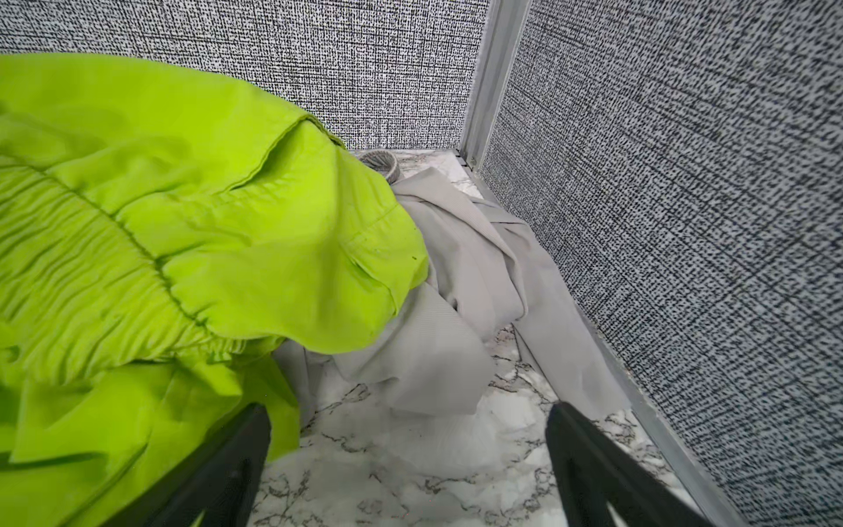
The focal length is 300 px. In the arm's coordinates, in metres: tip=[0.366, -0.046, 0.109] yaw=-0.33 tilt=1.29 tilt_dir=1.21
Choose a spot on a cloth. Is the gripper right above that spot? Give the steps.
Cloth: at (496, 282)
Spot straight below the gripper: (388, 495)
Error right in the picture ≈ 0.067 m
Error up in the picture ≈ 0.106 m
Picture right, in the arm's axes = (cos(yaw), sin(yaw)) = (cos(-0.33), sin(-0.33)) = (0.946, -0.324)
Picture up, in the arm's axes = (-sin(yaw), cos(yaw)) = (0.324, 0.946)
Move = error right × picture right + error up × picture up = 0.067 × (0.946, -0.324) + 0.106 × (0.324, 0.946) = (0.098, 0.079) m
New position = tip + move = (0.366, -0.046) + (0.098, 0.079) = (0.464, 0.033) m
Length of the move = √(0.098² + 0.079²) = 0.126 m
Lined up (within 0.02 m)? 0.126 ≥ 0.02, so no
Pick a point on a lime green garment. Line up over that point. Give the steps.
Lime green garment: at (200, 231)
Spot straight below the gripper: (388, 495)
Error right in the picture ≈ -0.086 m
Error up in the picture ≈ 0.058 m
Picture right, in the arm's axes = (cos(yaw), sin(yaw)) = (cos(-0.33), sin(-0.33)) = (0.946, -0.324)
Picture up, in the arm's axes = (-sin(yaw), cos(yaw)) = (0.324, 0.946)
Move = error right × picture right + error up × picture up = -0.086 × (0.946, -0.324) + 0.058 × (0.324, 0.946) = (-0.063, 0.083) m
New position = tip + move = (0.366, -0.046) + (-0.063, 0.083) = (0.303, 0.037) m
Length of the move = √((-0.063)² + 0.083²) = 0.104 m
Already lined up (within 0.02 m)? 0.104 ≥ 0.02, so no
